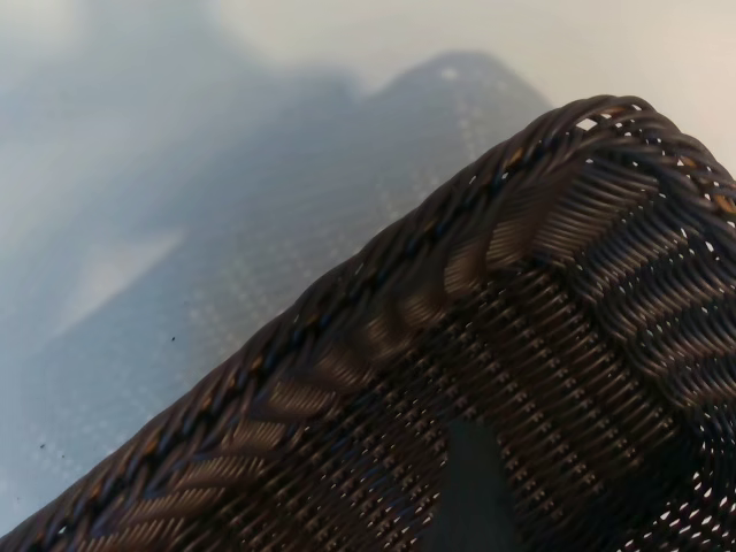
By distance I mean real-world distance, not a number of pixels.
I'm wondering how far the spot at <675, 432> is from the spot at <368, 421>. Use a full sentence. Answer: The spot at <675, 432> lies at a distance from the spot at <368, 421> of about 5.3 in.
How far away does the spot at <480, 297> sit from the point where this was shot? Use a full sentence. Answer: The spot at <480, 297> has a depth from the camera of 10.0 in.
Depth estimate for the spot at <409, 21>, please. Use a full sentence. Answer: The spot at <409, 21> lies at roughly 10.2 in from the camera.
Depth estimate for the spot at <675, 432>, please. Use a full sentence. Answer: The spot at <675, 432> lies at roughly 10.3 in from the camera.
